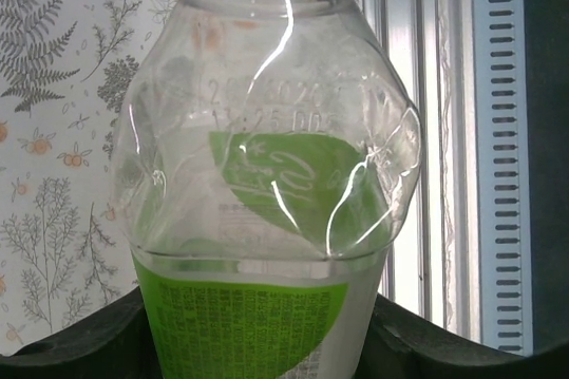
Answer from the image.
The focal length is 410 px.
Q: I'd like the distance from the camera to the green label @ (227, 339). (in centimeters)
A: Approx. 8.2 centimetres.
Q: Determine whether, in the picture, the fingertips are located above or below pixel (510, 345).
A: Above.
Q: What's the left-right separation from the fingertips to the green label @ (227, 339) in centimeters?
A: Left 0.6 centimetres.
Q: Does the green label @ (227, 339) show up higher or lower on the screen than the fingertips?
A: Lower.
